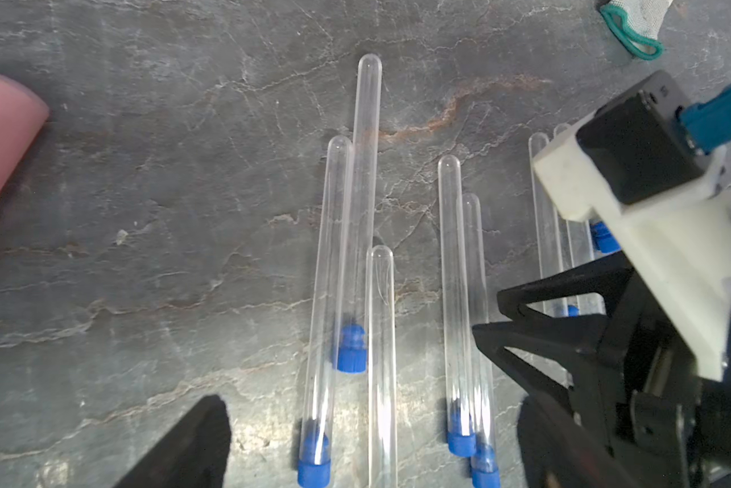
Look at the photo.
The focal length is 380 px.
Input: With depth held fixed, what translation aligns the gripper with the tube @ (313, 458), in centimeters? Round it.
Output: left: 2 cm, then down: 10 cm
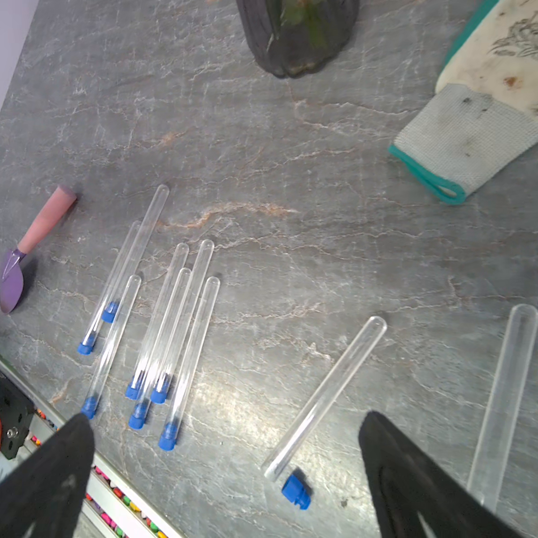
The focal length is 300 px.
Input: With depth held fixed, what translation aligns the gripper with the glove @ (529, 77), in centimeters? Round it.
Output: right: 21 cm, then up: 10 cm
